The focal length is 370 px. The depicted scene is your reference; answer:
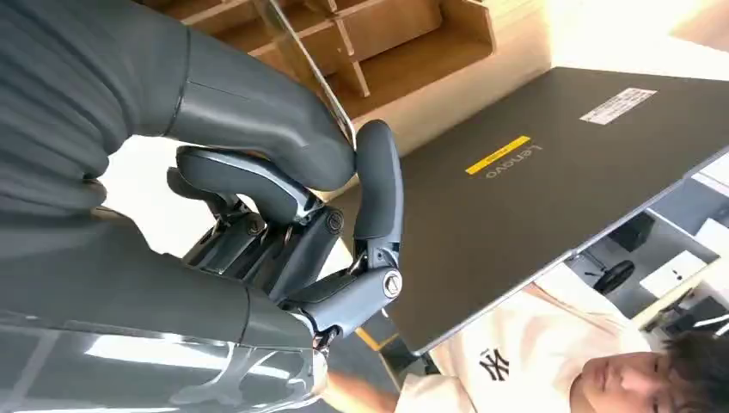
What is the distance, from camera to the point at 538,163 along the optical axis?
0.349 m

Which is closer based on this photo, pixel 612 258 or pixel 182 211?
pixel 182 211

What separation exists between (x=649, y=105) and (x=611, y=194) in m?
0.146

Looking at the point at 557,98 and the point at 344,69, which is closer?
the point at 344,69

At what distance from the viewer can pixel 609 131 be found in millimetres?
347

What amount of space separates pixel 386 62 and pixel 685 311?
140.61 inches

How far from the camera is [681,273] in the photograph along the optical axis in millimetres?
2509

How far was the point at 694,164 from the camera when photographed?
272 mm

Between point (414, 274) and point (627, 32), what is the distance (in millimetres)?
514

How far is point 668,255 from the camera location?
104.67 inches

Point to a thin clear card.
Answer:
(303, 64)

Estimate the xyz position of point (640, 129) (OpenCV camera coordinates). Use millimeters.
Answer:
(247, -72, 330)

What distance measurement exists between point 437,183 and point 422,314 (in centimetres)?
16.5

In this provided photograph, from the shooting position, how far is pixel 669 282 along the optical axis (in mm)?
2538

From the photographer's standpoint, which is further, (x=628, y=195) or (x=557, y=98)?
(x=557, y=98)

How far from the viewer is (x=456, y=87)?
0.438 meters

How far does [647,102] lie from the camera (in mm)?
358

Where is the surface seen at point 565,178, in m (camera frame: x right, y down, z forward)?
(0.171, -0.026, 0.316)
